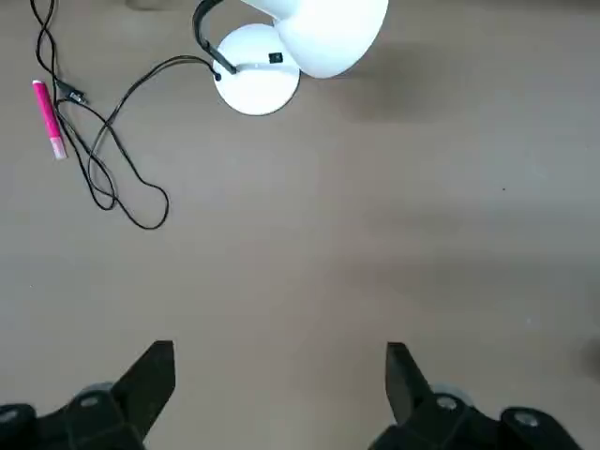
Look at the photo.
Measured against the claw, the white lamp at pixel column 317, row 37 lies right.
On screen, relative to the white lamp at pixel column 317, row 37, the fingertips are lower.
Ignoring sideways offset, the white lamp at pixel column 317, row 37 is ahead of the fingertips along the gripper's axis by 0.171 m.
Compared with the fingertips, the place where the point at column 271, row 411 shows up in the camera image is lower.
